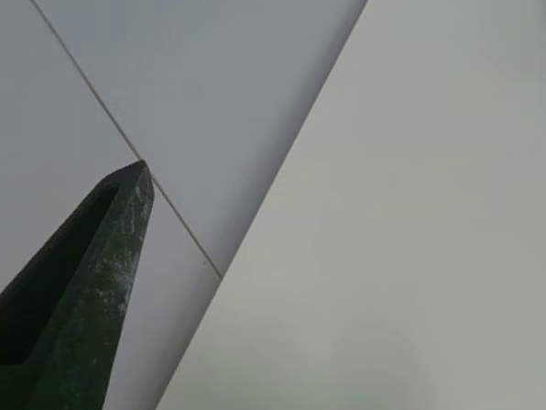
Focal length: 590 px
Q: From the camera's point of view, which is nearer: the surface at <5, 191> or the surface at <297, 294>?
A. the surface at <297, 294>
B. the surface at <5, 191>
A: B
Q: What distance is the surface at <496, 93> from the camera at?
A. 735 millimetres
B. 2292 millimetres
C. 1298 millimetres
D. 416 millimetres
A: D
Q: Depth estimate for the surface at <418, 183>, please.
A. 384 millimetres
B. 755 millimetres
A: A
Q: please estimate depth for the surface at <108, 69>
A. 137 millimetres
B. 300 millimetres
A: B
